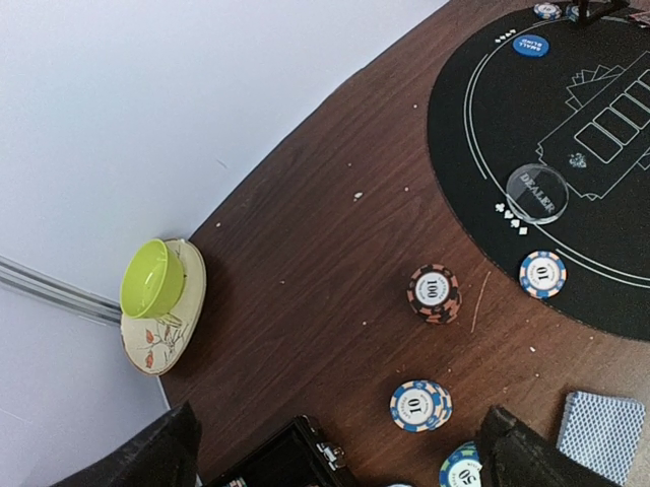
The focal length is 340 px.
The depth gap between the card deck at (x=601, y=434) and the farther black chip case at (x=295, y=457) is 10 centimeters.
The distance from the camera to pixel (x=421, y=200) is 33 centimeters.
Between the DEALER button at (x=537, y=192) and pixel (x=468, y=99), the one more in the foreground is the DEALER button at (x=537, y=192).
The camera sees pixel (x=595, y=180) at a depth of 25 centimeters.
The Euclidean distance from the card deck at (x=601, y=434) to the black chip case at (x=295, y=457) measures 25 centimeters.
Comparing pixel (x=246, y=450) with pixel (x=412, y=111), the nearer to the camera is pixel (x=246, y=450).
